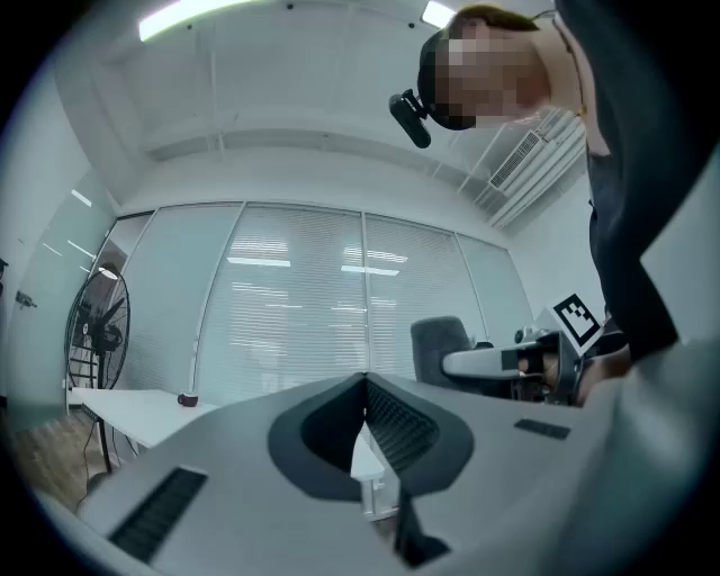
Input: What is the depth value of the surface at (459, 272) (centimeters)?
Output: 141.6 centimeters.
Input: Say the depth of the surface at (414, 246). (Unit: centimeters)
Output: 141.2 centimeters.
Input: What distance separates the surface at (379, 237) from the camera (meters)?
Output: 1.363 meters.
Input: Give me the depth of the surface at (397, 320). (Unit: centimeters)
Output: 109.8 centimeters.
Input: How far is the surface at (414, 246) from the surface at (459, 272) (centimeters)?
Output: 49.1 centimeters.
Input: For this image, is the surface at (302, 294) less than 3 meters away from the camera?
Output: Yep.
